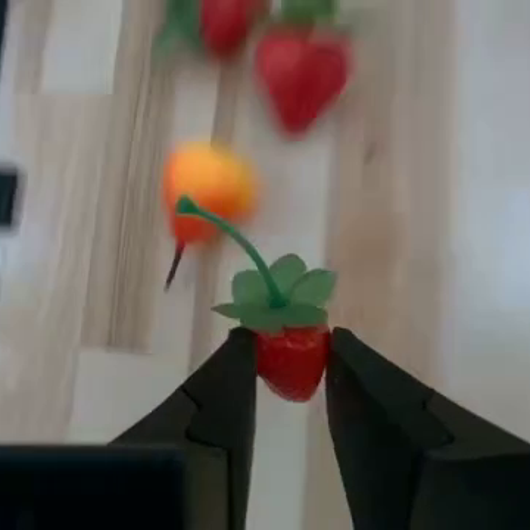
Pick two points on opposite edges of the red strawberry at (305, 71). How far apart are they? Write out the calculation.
Physical size: about 2.8 cm
Edges: (267, 91), (350, 49)
Size in pixels = sqrt((350 - 267)^2 + (91 - 49)^2) = 93 px
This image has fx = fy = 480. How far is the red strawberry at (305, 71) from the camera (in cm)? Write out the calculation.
Depth = focal length * physical size / size in pixels = 480 * 2.8 / 93 = 14.5 cm
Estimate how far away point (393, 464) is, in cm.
6.7
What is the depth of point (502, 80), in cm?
15.6
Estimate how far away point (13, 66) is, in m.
0.200
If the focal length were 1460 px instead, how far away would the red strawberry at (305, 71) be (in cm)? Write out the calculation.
Depth = focal length * physical size / size in pixels = 1460 * 2.8 / 93 = 44.0 cm
